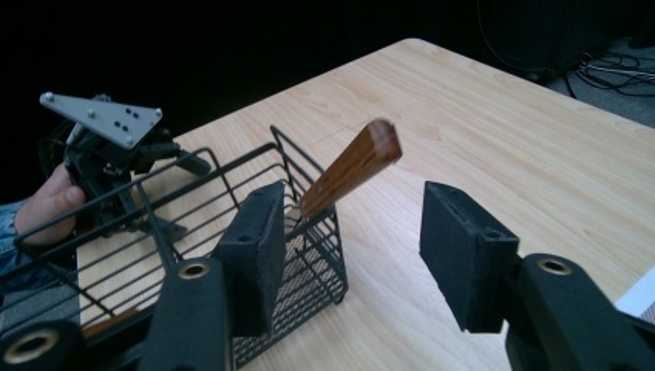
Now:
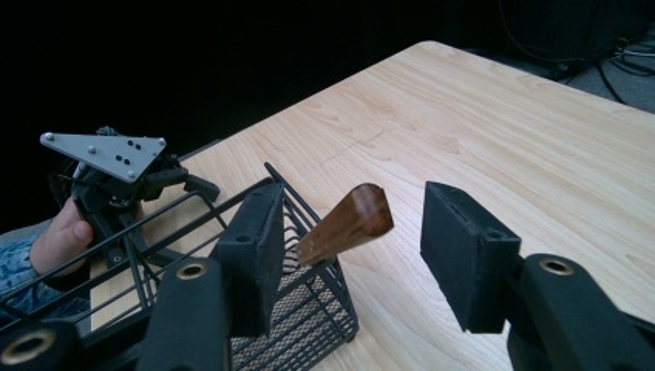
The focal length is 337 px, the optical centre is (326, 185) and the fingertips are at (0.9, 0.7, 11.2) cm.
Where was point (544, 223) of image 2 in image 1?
[515, 202]
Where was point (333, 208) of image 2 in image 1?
[346, 147]
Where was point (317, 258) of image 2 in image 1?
[323, 204]
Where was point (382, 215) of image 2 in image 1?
[393, 143]
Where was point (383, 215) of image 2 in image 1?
[395, 143]
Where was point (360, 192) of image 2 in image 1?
[375, 125]
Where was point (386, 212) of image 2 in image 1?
[397, 142]
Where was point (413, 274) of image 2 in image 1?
[397, 245]
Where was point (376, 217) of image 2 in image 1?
[388, 144]
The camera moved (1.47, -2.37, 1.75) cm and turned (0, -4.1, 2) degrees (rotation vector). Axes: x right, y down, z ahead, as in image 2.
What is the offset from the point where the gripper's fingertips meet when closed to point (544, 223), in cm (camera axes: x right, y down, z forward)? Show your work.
In image 1: (515, 202)
Lens distortion: small
Without the rotation = (515, 202) rotated by (0, 4.1, -2) degrees = (549, 195)
Shift in y = 195 - 223 = -28 px
Pixels from centre = 195 - 185 = 10 px
Depth = (focal length * move down - pixels from centre * move ahead) / shift = (337 * (-2.37) - 10 * 1.75) / (-28) = (-798.69 - 17.5) / (-28) = -816.19 / (-28) = 29.1 cm
Right of the camera ≈ 19.0 cm
Down from the camera ≈ 3.3 cm
From the fingertips = (right, down, depth) - fingertips = (19.0, 3.3, 29.1) - (0.9, 0.7, 11.2) = (18.1, 2.6, 17.9) cm
If I closed now, would that point be between the fingertips? no
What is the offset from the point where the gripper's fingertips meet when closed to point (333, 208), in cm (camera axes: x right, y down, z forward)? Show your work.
In image 1: (346, 147)
Lens distortion: small
Without the rotation = (346, 147) rotated by (0, 4.1, -2) degrees = (369, 146)
Shift in y = 146 - 208 = -62 px
Pixels from centre = 146 - 185 = -39 px
Depth = (focal length * move down - pixels from centre * move ahead) / shift = (337 * (-2.37) - (-39) * 1.75) / (-62) = (-798.69 - (-68.25)) / (-62) = -730.44 / (-62) = 11.8 cm
Right of the camera = (x - centre x) * depth / focal length = (333 - 326) * 11.8 / 337 = 0.2 cm
Down from the camera = (y - centre y) * depth / focal length = (208 - 185) * 11.8 / 337 = 0.8 cm
From the fingertips = (right, down, depth) - fingertips = (0.2, 0.8, 11.8) - (0.9, 0.7, 11.2) = (-0.7, 0.1, 0.6) cm
If I closed now, would that point be between the fingertips? yes
